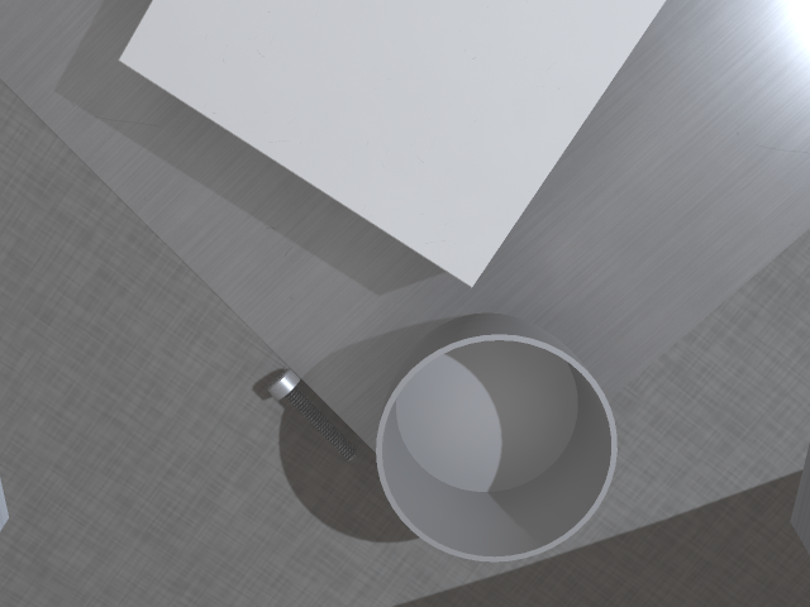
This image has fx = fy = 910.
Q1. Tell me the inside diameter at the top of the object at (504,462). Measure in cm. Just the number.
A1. 10.0

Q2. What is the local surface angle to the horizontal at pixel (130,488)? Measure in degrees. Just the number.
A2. 0

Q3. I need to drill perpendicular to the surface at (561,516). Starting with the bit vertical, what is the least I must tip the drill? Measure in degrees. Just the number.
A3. 88

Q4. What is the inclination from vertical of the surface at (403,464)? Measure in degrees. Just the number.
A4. 6

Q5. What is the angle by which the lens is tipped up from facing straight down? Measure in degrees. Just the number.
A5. 12

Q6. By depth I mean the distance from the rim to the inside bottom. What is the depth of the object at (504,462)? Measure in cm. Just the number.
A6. 5.9

